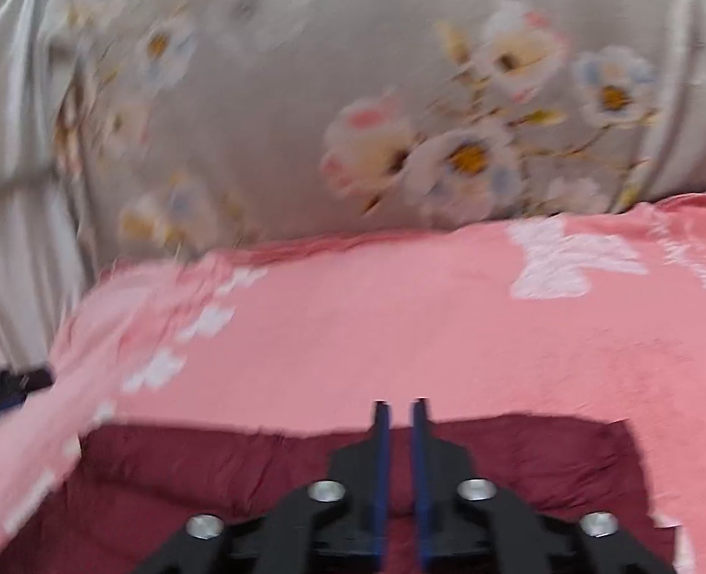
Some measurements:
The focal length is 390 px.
**Question:** Is the separation between the grey floral cloth @ column 464, row 49 and the camera under 40 cm? (yes/no)
**Answer:** no

**Question:** Is the spot at pixel column 618, row 95 more than 30 cm from where the picture was taken? (yes/no)
**Answer:** yes

**Question:** How far is the grey floral cloth @ column 464, row 49 to the spot at pixel column 445, row 350?
**Answer:** 49.7 cm

**Question:** Judging from the image, how far is the spot at pixel column 340, row 383 from the spot at pixel column 157, row 480?
**Answer:** 22.9 cm

**Question:** Taking the spot at pixel column 157, row 480 as the reference, how far behind it is the spot at pixel column 448, row 367 in depth?
**Answer:** 14.8 cm

